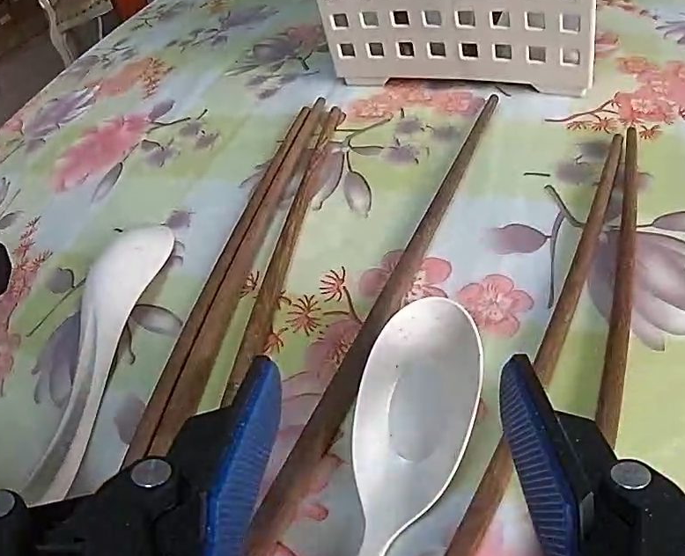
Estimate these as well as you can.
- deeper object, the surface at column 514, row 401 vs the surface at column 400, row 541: surface at column 400, row 541
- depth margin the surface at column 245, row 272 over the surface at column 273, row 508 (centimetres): 7
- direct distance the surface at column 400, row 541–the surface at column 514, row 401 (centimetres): 6
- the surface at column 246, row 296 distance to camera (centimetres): 21
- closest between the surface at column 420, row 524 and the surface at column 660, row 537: surface at column 660, row 537
